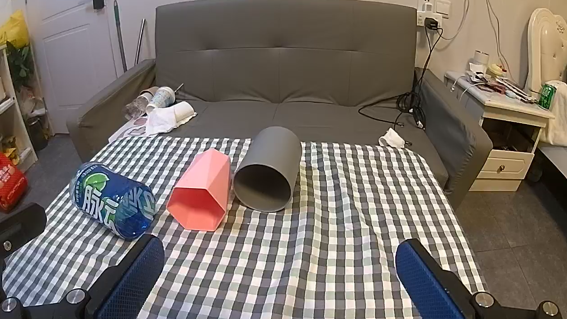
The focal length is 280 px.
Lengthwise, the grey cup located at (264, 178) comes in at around 11 cm.
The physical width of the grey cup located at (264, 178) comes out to 7 cm.
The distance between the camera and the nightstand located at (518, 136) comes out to 99 cm.
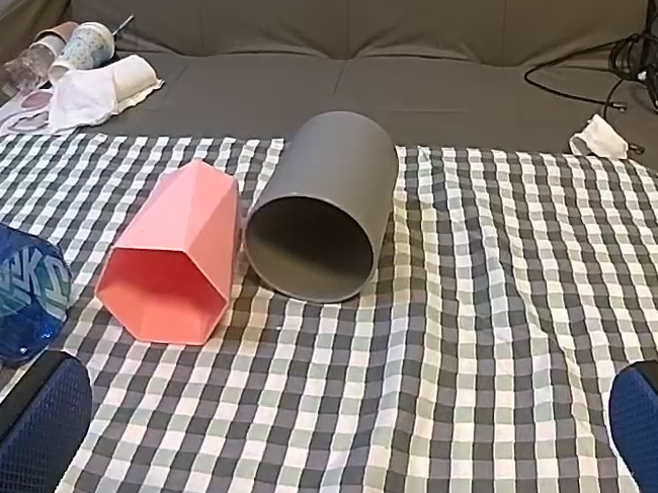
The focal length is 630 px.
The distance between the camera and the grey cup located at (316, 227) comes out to 38 cm.
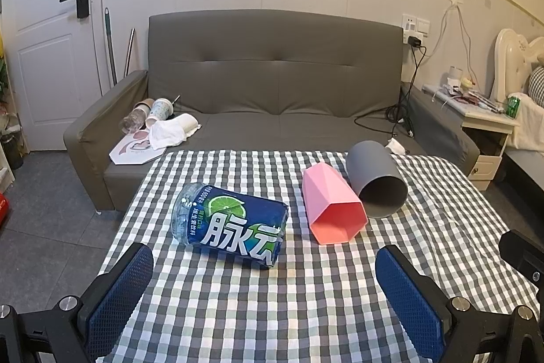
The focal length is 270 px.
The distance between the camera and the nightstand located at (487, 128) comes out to 97 cm.
